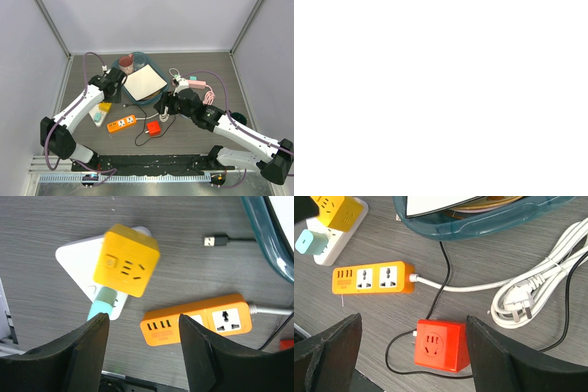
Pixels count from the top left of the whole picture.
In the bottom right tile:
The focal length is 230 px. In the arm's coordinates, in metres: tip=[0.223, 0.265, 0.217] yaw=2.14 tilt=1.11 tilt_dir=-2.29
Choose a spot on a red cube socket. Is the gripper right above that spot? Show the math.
Red cube socket: pixel (442, 345)
Where the gripper would land: (485, 325)
Error right in the picture ~ -0.041 m
Error up in the picture ~ -0.025 m
Picture right, in the arm's axes = (cos(yaw), sin(yaw)) = (cos(2.14), sin(2.14)) = (-0.539, 0.842)
Picture up, in the arm's axes = (-sin(yaw), cos(yaw)) = (-0.842, -0.539)
Move = error right * picture right + error up * picture up = -0.041 * (-0.539, 0.842) + (-0.025) * (-0.842, -0.539) = (0.043, -0.021) m
New position = tip + move = (0.223, 0.265) + (0.043, -0.021) = (0.266, 0.244) m
Distance to move = sqrt(0.043**2 + (-0.021)**2) = 0.048 m
Lined up (within 0.02 m)? 0.048 >= 0.02, so no
